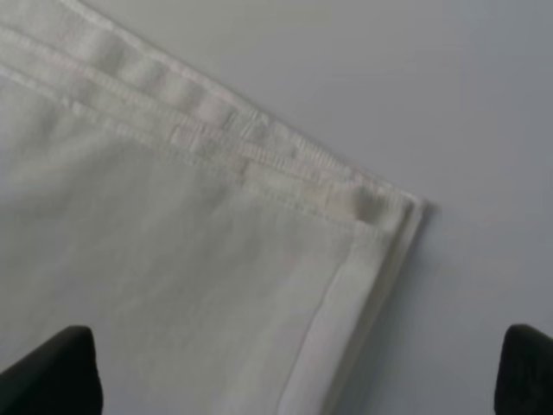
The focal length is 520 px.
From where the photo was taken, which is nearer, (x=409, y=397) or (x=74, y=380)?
(x=74, y=380)

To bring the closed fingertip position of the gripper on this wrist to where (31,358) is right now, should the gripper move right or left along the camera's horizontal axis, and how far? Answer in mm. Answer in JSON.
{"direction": "left", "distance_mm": 52}

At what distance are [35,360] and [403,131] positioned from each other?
23.1cm

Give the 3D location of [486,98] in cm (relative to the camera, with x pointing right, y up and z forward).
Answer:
(11.9, 6.4, 29.6)

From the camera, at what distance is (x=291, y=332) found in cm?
25.5

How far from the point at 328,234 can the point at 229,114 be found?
8.5 centimetres

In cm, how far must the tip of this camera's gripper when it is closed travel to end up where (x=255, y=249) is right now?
14.7

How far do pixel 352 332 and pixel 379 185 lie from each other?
7.8 cm

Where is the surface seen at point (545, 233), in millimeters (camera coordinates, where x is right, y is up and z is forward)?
(144, -12, 279)

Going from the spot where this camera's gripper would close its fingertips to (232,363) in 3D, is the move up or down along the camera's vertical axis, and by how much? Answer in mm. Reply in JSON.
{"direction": "down", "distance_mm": 42}

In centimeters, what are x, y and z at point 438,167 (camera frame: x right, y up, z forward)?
(8.9, 2.4, 28.4)

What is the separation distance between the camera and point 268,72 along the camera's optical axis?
291 mm

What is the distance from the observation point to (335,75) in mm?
292

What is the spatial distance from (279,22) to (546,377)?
0.249 meters

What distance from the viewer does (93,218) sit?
0.871 ft

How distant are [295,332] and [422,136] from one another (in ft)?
0.418

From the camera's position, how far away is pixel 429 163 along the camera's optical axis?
28.4 centimetres

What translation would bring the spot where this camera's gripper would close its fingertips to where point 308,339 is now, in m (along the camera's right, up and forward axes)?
(0.012, -0.032, 0.134)

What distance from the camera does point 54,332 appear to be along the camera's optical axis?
0.826ft

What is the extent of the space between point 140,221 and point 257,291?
0.070m

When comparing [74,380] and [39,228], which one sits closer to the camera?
[74,380]

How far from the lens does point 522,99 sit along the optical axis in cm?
29.7

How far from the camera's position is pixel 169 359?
0.817ft

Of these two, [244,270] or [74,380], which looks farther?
[244,270]

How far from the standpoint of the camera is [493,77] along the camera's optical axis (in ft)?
0.982
